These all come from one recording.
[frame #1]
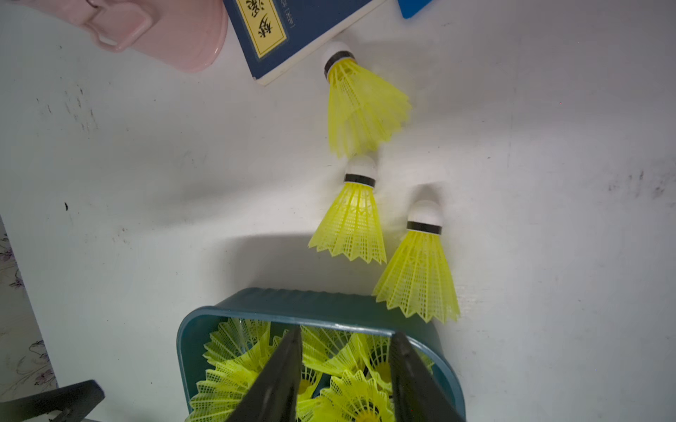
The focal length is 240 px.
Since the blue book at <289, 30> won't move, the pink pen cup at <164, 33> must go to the right in the image to meet it.
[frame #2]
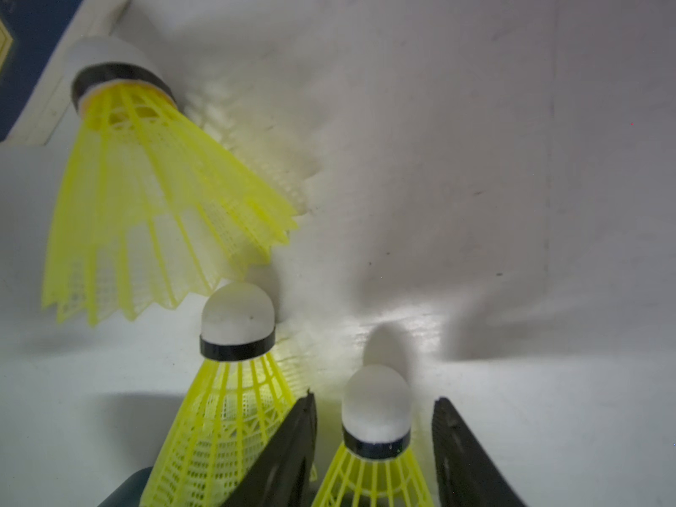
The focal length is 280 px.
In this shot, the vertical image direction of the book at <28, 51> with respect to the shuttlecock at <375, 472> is up.
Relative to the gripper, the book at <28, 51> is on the left.
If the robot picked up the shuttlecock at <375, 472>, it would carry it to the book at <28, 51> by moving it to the left in the frame.
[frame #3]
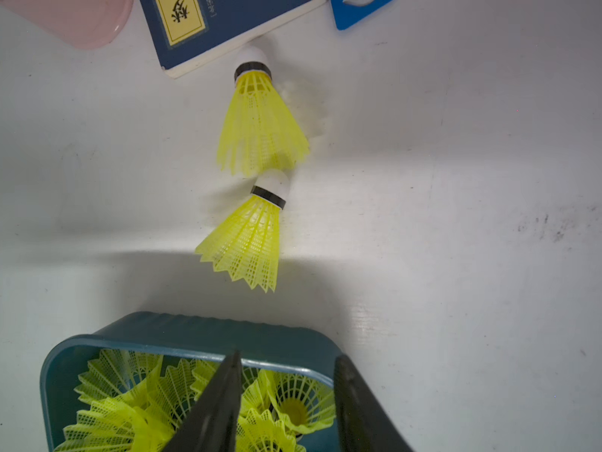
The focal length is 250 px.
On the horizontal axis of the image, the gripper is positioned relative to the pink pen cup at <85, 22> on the right.
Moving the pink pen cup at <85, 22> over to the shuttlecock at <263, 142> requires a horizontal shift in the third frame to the right.
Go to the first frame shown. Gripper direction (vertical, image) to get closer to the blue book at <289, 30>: up.
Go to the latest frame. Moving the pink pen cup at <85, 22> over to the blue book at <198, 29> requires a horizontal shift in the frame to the right.
